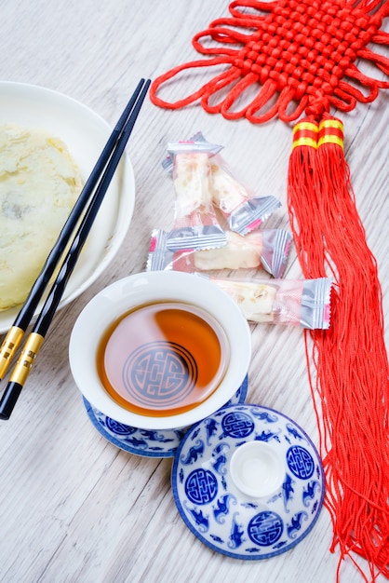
**Does the blue and white teacup lid stretch wider than 10 cm? (Y/N)**
N

**The clear plastic candy wrapper at pixel x=225, y=255 length, in cm? Roughly is fine. Answer in a sentence.**
The maximum extent of the clear plastic candy wrapper at pixel x=225, y=255 is roughly 9 cm.

**The white nougat candy at pixel x=233, y=253, length end to end, in cm? Roughly is fine. Answer in a sentence.**
The object referred to as the white nougat candy at pixel x=233, y=253 is roughly 5 cm long.

**Of the blue and white teacup lid and the white nougat candy at pixel x=233, y=253, which sits deeper in the scene? Answer in a sentence.**
Out of the blue and white teacup lid and the white nougat candy at pixel x=233, y=253, the one further from the camera is the white nougat candy.

